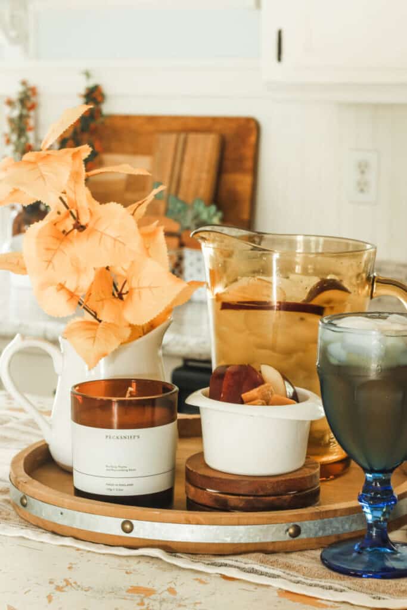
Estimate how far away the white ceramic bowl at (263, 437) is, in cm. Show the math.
Edges: (186, 402), (321, 401)
Real span: about 10.0 cm
Apparent span = sqrt((321 - 186)^2 + (402 - 401)^2) = 135 px
Focal length: about 1470 px
Distance = focal length * real span / apparent span = 1470 * 10.0 / 135 = 108.9 cm
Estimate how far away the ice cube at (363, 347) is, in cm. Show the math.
Edges: (342, 347), (384, 347)
Real span: about 3.0 cm
Apparent span = 384 - 342 = 42 px
Distance = focal length * real span / apparent span = 1470 * 3.0 / 42 = 105.0 cm
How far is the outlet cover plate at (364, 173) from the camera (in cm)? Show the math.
Edges: (365, 149), (361, 202)
Real span: about 10.3 cm
Apparent span = sqrt((365 - 361)^2 + (202 - 149)^2) = 53 px
Distance = focal length * real span / apparent span = 1470 * 10.3 / 53 = 285.7 cm
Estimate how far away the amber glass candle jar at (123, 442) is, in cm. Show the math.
Edges: (123, 378), (124, 504)
Real span: about 9.4 cm
Apparent span = sqrt((124 - 123)^2 + (504 - 378)^2) = 126 px
Distance = focal length * real span / apparent span = 1470 * 9.4 / 126 = 109.7 cm
